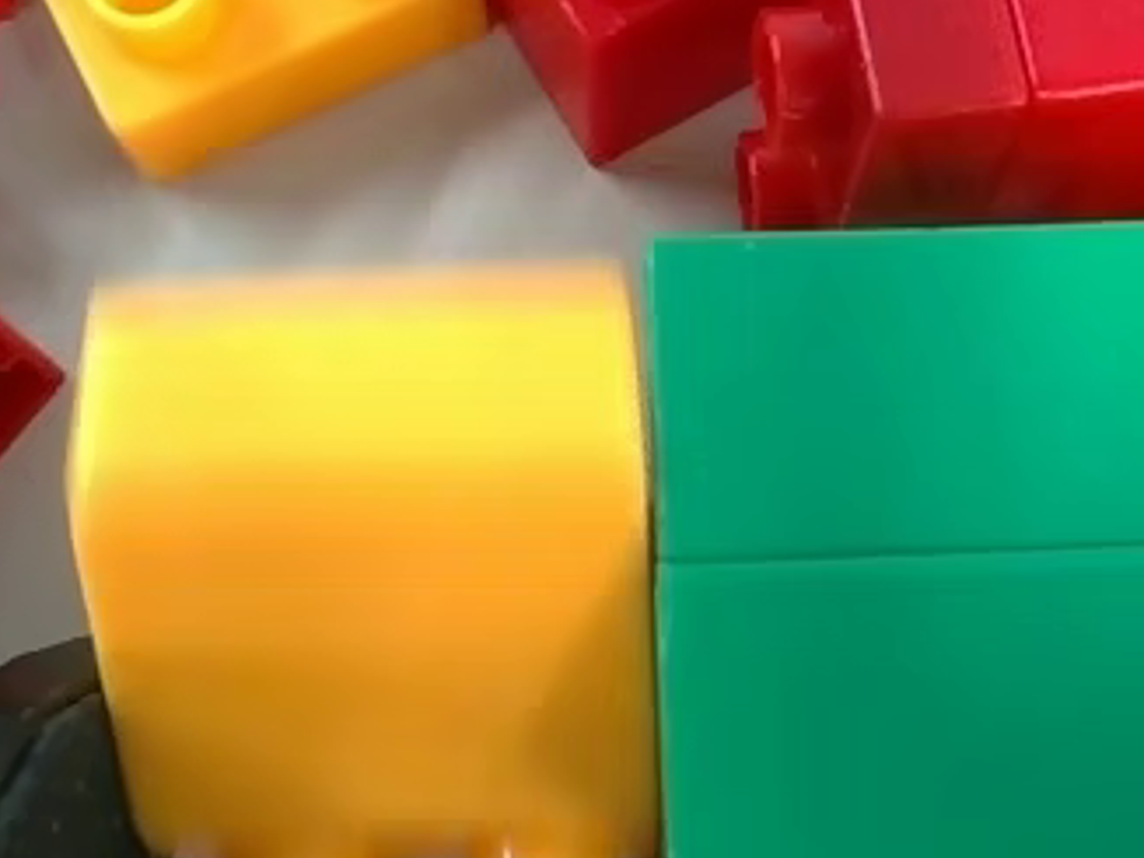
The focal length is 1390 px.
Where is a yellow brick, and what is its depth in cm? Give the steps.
Position in the image: (369, 583)
Opposite edges: (89, 619), (648, 590)
Size in the image = √((648 − 89)² + (619 − 590)²) = 560 px
Physical size ≈ 3.1 cm
Distance = focal length × physical size / size in the image = 1390 × 3.1 / 560 = 7.7 cm
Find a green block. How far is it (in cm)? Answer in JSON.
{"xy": [956, 621], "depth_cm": 7.8}
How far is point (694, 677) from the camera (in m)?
0.077
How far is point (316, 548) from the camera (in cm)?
7.7
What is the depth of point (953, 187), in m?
0.091
